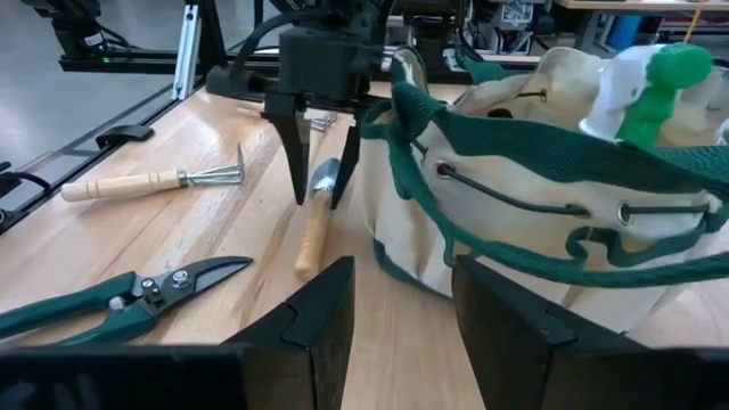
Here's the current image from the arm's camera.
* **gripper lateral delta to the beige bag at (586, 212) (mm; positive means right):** +76
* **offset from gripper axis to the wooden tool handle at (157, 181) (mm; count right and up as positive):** -204, -41
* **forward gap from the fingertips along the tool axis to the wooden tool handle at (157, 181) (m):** 0.229
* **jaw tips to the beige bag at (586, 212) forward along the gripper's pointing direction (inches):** 1.6
